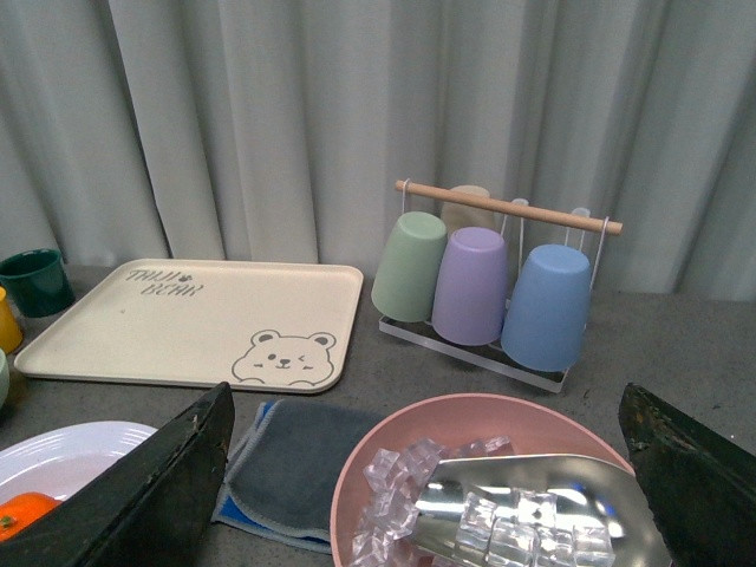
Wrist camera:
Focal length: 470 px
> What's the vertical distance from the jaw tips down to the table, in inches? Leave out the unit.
11.3
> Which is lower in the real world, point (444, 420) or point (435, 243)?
point (444, 420)
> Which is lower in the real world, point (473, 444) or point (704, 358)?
point (704, 358)
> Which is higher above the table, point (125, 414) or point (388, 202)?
point (388, 202)
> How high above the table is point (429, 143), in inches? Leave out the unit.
8.1
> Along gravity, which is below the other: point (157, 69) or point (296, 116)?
point (296, 116)
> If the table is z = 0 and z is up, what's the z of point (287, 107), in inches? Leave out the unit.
9.9
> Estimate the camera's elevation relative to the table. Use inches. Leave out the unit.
14.1
